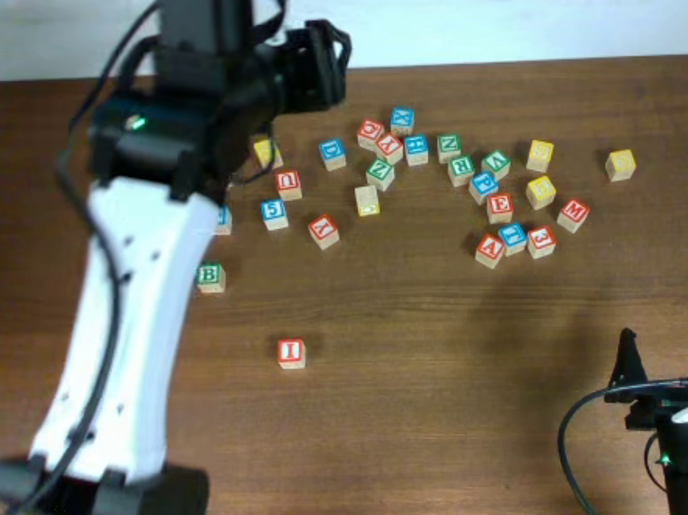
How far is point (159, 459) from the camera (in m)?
0.446
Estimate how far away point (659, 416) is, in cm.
70.8
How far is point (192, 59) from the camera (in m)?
0.466
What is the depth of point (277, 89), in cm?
54.7
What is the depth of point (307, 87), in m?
0.587
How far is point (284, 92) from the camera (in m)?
0.558
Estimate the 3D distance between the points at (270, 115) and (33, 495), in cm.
30.7
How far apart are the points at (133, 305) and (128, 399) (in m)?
0.055
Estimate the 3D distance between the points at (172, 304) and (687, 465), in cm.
50.3
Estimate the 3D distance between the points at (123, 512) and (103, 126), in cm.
23.7
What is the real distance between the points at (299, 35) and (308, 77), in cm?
3.3
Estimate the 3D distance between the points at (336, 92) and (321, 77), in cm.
2.1
